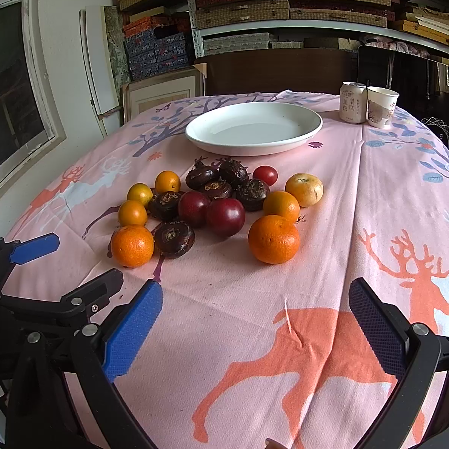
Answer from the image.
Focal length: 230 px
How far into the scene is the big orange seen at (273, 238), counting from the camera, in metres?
0.19 m
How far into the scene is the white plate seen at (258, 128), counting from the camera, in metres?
0.45 m
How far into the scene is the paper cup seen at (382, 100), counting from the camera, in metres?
0.39 m
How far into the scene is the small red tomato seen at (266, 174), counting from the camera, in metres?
0.29 m
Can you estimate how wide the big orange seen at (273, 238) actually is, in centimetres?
5 cm
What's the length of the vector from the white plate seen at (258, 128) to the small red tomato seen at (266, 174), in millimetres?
207 mm
